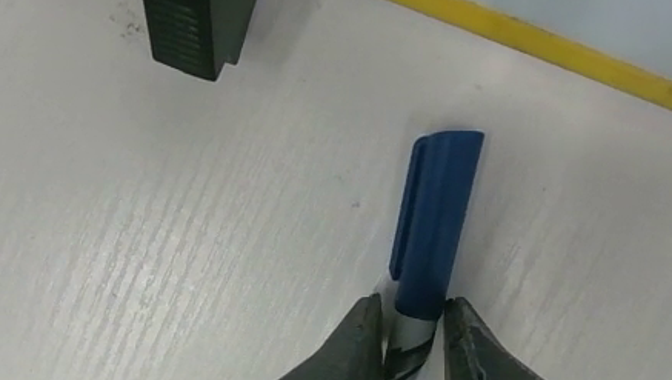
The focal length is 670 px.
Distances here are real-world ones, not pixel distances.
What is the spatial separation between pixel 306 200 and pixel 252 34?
3.8cm

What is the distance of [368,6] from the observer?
14.7 cm

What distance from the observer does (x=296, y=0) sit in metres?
0.148

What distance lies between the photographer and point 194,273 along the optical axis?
154 millimetres

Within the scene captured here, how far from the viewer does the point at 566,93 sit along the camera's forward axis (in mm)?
144

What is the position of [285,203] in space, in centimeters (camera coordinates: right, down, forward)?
(-1.1, 0.3, 15.1)

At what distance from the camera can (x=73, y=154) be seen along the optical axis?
6.10 inches

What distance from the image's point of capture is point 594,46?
0.373 feet

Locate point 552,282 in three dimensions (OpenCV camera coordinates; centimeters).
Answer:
(5.0, 2.1, 14.7)

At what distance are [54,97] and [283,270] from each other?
0.204 feet

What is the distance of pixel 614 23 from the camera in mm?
109

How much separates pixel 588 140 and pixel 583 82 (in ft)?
0.043

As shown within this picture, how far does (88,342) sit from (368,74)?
88 millimetres

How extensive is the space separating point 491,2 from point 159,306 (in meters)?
0.098

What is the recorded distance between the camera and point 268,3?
0.489 feet

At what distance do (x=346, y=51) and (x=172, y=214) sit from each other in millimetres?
53

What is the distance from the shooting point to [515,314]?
14.8 cm

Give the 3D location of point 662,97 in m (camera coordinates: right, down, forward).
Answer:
(0.059, -0.017, 0.116)
